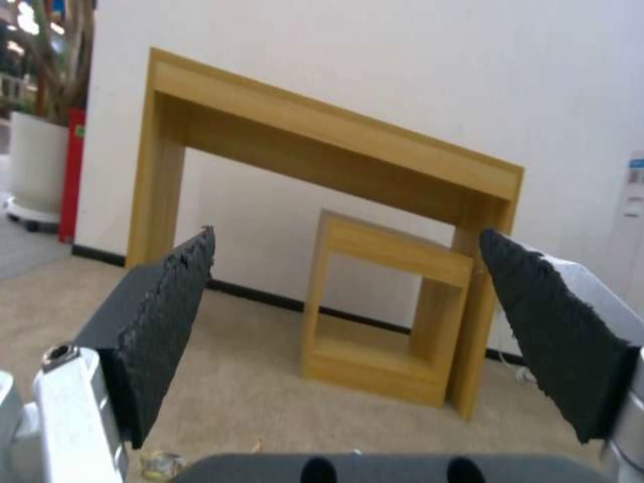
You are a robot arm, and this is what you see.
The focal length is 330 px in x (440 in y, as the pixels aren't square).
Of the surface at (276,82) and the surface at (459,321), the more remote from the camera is the surface at (276,82).
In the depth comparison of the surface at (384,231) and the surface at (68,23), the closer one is the surface at (384,231).
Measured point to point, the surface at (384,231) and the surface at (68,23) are 2.08 meters apart.
